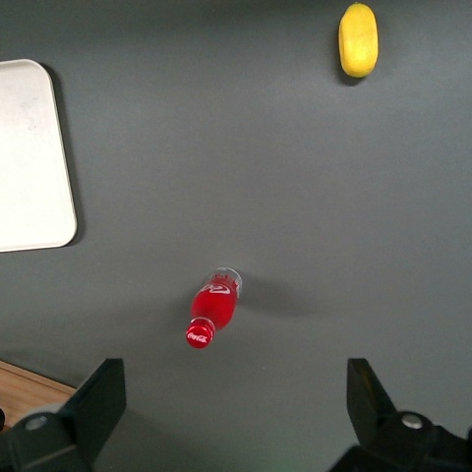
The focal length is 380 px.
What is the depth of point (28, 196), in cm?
57.5
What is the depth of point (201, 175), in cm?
55.8
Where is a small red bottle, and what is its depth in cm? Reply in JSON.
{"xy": [212, 309], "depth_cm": 43.8}
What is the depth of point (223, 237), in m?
0.573
